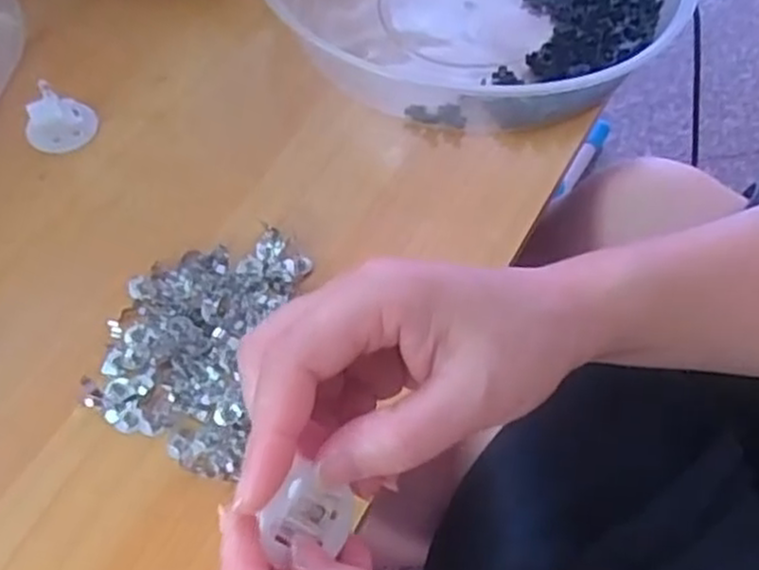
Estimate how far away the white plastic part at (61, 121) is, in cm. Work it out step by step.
Edge pixels: (26, 103), (91, 140)
Real size ≈ 3.8 cm
Size in the image = √((91 − 26)² + (140 − 103)²) = 75 px
Focal length ≈ 750 px
Distance from the camera = focal length × real size / size in the image = 750 × 3.8 / 75 = 38.0 cm
